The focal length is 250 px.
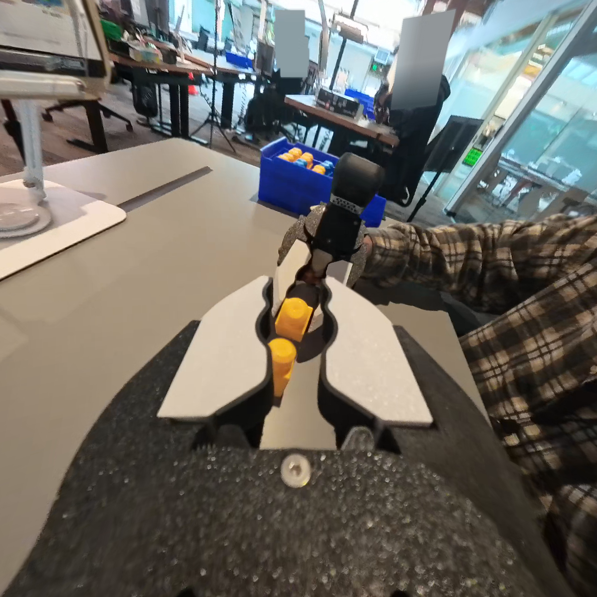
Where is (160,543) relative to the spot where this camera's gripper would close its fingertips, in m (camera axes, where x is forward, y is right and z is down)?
(-0.103, -0.022, 0.049)

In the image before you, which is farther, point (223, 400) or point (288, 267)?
point (288, 267)

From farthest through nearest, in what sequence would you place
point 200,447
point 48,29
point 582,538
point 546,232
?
point 546,232
point 48,29
point 582,538
point 200,447

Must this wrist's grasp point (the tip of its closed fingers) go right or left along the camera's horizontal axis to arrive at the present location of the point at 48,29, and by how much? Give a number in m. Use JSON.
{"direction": "left", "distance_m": 0.257}

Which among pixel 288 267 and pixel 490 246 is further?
pixel 490 246

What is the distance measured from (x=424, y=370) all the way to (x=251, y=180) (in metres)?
0.689

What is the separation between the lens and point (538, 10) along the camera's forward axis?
3377 mm

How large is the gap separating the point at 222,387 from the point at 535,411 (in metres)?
0.416

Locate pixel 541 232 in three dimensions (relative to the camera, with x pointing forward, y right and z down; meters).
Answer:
(0.372, 0.361, -0.098)

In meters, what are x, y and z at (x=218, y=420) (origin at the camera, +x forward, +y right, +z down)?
(0.063, -0.020, 0.031)

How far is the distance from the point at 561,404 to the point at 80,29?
70.4 cm

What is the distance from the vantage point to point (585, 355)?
290 millimetres

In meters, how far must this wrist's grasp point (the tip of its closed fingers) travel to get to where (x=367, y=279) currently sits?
0.346

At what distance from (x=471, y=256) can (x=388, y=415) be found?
43.6 centimetres

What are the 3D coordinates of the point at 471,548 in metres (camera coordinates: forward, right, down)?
(0.041, 0.028, 0.041)

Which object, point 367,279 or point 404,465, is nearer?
point 404,465

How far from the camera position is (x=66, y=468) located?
0.568 ft

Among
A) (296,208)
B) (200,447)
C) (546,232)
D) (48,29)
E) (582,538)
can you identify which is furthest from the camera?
(296,208)

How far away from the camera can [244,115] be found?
4.160 m

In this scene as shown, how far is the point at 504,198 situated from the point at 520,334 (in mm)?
3893

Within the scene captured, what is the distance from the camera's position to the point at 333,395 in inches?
2.73

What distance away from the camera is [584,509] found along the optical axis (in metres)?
0.243

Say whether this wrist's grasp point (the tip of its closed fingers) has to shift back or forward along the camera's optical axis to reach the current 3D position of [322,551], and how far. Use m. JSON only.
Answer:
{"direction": "back", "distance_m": 0.104}

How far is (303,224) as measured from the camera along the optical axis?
0.976ft

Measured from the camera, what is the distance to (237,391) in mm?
68

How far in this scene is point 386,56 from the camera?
4686 millimetres

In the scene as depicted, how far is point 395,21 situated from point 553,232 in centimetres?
640.3
